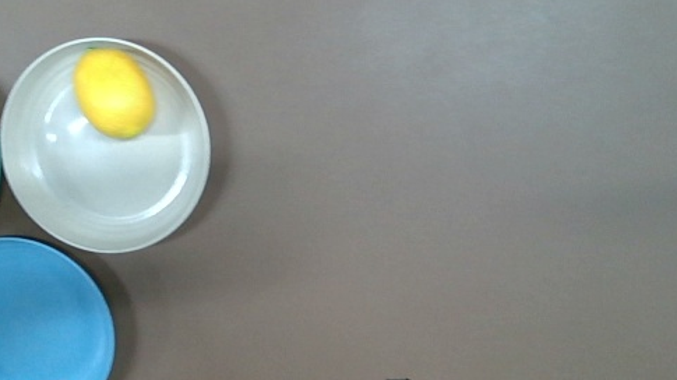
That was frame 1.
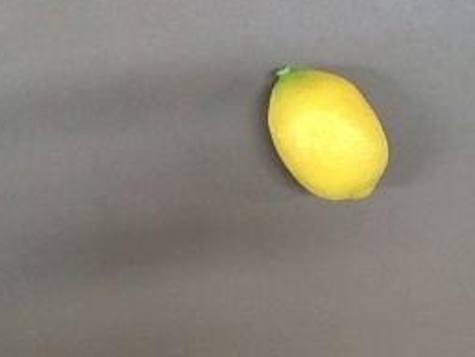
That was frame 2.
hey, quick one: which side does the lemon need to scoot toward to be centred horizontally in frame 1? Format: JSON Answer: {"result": "right"}
